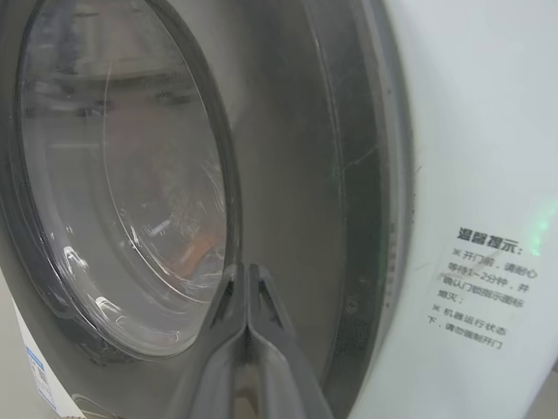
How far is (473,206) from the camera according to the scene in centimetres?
11.5

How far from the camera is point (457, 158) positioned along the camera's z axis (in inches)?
4.47

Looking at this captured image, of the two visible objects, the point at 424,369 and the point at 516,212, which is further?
the point at 424,369

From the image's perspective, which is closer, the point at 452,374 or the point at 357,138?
the point at 357,138

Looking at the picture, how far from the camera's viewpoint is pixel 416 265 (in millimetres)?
126

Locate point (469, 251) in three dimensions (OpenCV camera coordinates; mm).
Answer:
(61, 14, 119)

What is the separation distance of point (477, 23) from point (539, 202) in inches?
2.12

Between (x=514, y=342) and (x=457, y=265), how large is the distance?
3.0 cm

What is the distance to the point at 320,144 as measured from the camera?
0.353 ft

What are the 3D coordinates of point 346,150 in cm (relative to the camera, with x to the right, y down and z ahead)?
(1.9, -1.7, 10.4)

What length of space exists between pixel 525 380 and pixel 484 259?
0.139 ft

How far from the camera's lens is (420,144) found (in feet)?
0.375

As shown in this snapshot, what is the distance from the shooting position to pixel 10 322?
27.39 inches

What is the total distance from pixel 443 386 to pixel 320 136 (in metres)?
0.102

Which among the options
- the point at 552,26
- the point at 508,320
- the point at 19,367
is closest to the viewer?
the point at 552,26

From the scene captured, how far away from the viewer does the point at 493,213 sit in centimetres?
11.3

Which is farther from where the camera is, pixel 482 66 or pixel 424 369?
pixel 424 369

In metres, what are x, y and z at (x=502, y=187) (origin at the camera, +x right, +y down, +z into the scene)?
(0.066, -0.006, 0.111)

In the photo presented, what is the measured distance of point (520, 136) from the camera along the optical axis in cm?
10.6

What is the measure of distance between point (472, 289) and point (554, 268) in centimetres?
2.3

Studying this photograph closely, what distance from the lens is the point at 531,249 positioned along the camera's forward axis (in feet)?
0.363

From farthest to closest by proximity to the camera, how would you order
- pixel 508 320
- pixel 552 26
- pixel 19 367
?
pixel 19 367, pixel 508 320, pixel 552 26

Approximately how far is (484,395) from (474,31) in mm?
118
